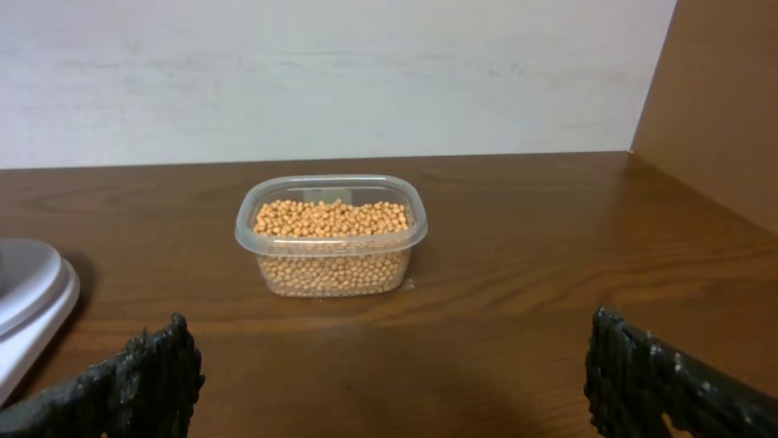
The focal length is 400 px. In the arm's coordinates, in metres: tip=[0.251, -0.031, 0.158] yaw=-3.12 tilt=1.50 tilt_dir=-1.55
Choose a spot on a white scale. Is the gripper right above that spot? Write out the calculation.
White scale: pixel (39, 279)
Where the gripper would land: below the picture
Error right in the picture ≈ -0.271 m
Error up in the picture ≈ 0.177 m
Picture right, in the arm's axes = (cos(yaw), sin(yaw)) = (cos(-3.12), sin(-3.12)) = (-1.000, -0.022)
Picture up, in the arm's axes = (-sin(yaw), cos(yaw)) = (0.022, -1.000)
Move = error right × picture right + error up × picture up = -0.271 × (-1.000, -0.022) + 0.177 × (0.022, -1.000) = (0.275, -0.171) m
Goal = tip + move = (0.251, -0.031) + (0.275, -0.171) = (0.526, -0.202) m
Length of the move = √(0.275² + (-0.171)²) = 0.324 m
Lined up (within 0.02 m)? 0.324 ≥ 0.02, so no
